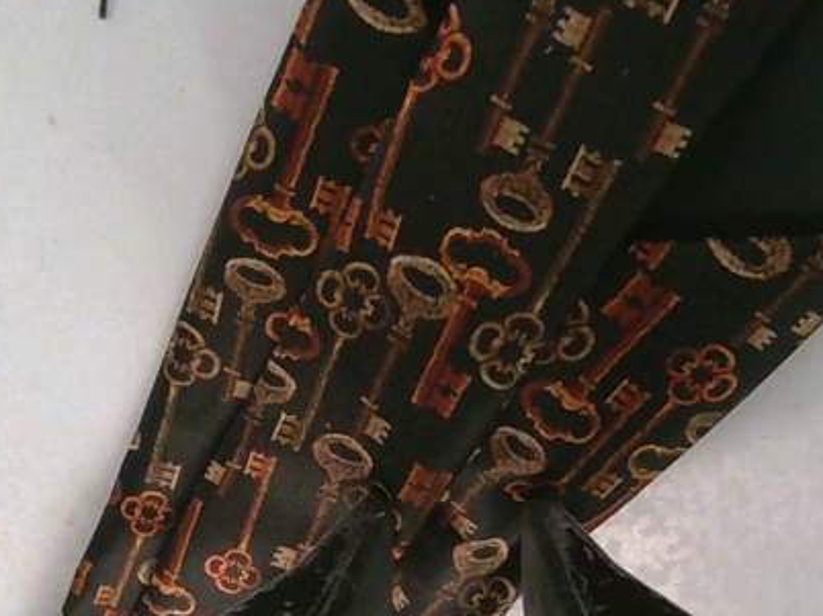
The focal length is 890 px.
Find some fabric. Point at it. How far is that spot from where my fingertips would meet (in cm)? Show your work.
Where the fingertips would meet: pixel (453, 510), depth: about 14.9 cm
Fabric: pixel (586, 172), depth: about 11.2 cm
Forward = object depth - fingertip depth = 11.2 - 14.9 = -3.7 cm
Right of the fingertips: about 1.7 cm
Down from the fingertips: about -4.7 cm
Total distance = sqrt(forward^2 + right^2 + down^2) = sqrt((-3.7)^2 + 1.7^2 + (-4.7)^2) = 6.2 cm
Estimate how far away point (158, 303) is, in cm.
14.2
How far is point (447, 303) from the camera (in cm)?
12.5
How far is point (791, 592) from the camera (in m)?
0.15
